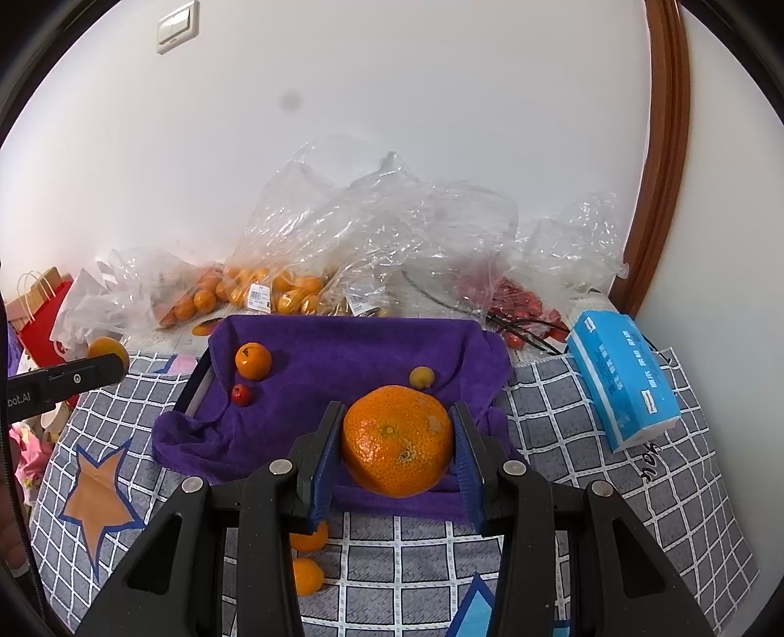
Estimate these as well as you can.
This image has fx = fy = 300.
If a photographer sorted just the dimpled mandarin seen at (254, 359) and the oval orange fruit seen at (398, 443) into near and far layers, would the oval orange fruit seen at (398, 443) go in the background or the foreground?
The foreground
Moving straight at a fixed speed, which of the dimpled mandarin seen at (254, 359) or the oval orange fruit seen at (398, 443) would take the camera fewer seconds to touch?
The oval orange fruit
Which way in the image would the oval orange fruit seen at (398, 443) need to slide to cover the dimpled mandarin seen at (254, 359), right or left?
Left
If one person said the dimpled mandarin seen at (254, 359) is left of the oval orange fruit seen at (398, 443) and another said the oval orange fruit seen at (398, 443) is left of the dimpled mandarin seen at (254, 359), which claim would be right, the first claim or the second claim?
The first claim
